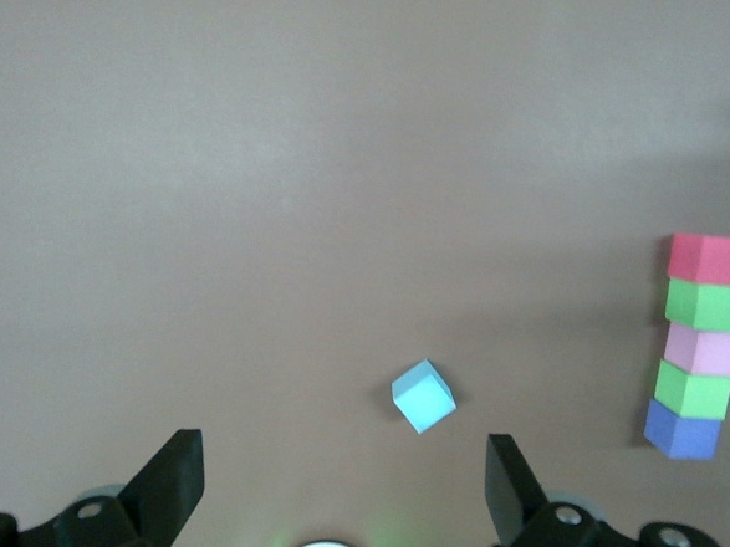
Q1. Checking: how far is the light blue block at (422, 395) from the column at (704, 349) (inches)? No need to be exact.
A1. 15 in.

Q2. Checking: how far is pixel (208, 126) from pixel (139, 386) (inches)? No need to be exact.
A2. 15 in.

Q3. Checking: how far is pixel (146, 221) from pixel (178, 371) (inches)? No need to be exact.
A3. 8 in.

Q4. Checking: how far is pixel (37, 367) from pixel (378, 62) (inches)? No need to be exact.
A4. 25 in.

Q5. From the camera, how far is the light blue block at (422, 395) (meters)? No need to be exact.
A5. 0.62 m.

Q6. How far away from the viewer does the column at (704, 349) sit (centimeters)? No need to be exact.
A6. 61 cm.

